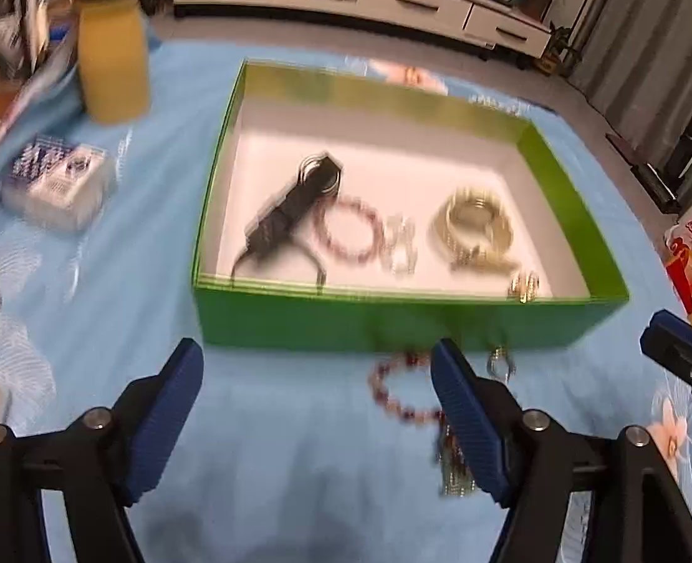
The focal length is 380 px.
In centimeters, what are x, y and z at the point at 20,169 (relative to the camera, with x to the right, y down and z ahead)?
(-23.5, -7.5, 19.5)

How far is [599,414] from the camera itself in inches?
9.65

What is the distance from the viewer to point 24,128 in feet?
0.65

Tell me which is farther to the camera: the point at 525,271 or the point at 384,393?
the point at 525,271

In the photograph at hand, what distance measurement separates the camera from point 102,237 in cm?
22.1

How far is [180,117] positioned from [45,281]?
0.638 ft

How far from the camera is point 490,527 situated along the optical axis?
0.605 feet

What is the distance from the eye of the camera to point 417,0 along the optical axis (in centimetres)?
144.8

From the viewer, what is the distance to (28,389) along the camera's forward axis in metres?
0.16

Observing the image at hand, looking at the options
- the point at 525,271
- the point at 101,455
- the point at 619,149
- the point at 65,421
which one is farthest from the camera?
the point at 619,149

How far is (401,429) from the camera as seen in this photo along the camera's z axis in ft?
0.69

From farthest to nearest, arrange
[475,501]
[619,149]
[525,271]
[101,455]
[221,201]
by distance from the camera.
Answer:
1. [619,149]
2. [525,271]
3. [221,201]
4. [475,501]
5. [101,455]

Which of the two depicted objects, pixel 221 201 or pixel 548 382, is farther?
pixel 548 382

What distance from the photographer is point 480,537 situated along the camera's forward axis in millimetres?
180

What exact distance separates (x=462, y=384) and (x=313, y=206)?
0.20 m

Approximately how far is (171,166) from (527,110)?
20.45 inches

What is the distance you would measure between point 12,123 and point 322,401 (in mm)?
297

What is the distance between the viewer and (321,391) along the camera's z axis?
211 millimetres

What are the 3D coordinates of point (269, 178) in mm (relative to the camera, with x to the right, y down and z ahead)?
(-59, -80, 287)

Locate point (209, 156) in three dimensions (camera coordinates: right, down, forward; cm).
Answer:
(-11.0, -10.0, 28.5)

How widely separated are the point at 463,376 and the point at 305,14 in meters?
1.88

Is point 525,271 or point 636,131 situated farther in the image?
point 636,131

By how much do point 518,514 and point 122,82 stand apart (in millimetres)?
368
